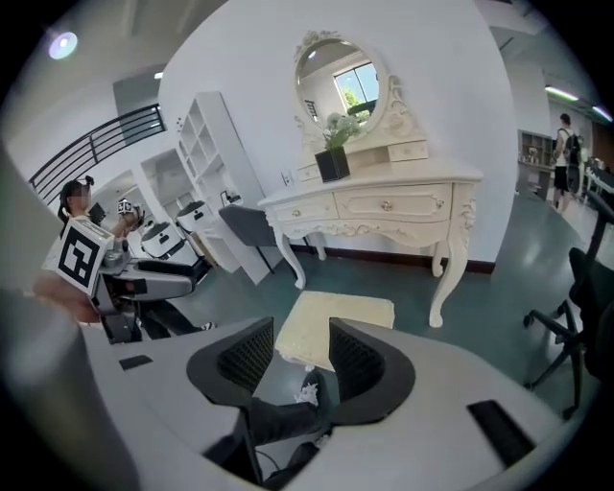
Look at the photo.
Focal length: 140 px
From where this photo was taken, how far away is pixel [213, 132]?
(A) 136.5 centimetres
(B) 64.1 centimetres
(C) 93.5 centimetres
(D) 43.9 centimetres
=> C
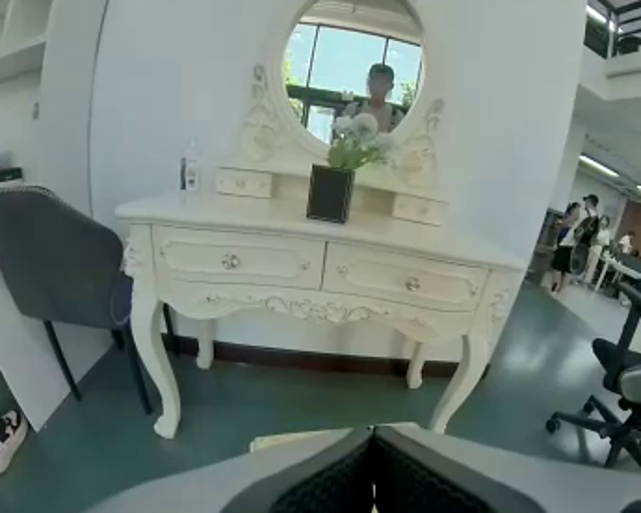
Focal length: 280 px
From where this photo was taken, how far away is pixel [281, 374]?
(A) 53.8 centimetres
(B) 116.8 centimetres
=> B
